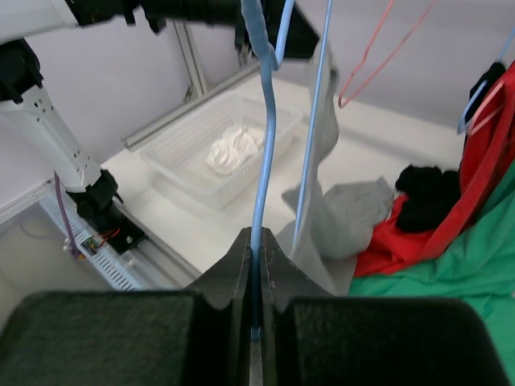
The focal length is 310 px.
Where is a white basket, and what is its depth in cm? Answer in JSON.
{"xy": [178, 153], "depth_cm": 81.8}
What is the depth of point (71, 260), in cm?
67.3
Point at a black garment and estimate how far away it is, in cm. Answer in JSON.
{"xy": [431, 189], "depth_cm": 58.2}
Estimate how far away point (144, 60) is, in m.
0.911
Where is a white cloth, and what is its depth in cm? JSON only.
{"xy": [240, 142], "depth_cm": 78.8}
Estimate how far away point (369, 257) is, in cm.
55.8
